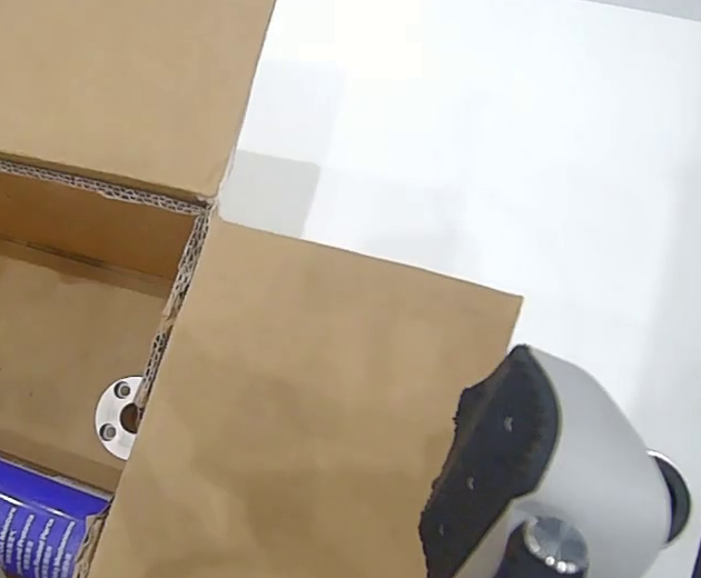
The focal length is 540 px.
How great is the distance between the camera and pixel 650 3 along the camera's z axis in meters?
1.211

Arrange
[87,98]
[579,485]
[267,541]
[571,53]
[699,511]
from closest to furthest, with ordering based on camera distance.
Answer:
[579,485] < [267,541] < [87,98] < [699,511] < [571,53]

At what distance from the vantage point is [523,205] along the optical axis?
0.399 meters

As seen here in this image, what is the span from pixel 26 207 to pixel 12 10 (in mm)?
100

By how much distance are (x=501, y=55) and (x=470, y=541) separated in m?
0.408

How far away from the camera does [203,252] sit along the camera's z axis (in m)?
0.213

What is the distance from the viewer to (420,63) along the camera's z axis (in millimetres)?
424

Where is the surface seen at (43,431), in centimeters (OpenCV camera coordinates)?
(-21.8, 10.2, 33.6)

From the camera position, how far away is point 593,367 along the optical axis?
0.374 meters

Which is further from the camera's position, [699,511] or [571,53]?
[571,53]

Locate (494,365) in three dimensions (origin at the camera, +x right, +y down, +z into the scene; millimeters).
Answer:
(49, 27, 201)

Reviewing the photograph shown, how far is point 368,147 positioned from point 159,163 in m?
0.215

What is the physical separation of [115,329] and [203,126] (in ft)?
0.647

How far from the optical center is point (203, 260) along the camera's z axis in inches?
8.35

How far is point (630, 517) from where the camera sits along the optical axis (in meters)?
0.077

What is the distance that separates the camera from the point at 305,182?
0.400 meters

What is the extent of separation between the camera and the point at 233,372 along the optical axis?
0.200 metres

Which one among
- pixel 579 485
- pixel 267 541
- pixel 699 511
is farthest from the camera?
pixel 699 511

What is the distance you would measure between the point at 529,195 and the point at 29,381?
37.7 cm

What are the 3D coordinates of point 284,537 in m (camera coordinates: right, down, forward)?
(-0.023, 0.091, 0.186)

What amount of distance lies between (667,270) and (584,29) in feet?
0.598

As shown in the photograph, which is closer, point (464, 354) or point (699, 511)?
point (464, 354)

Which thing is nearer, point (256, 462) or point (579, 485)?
point (579, 485)
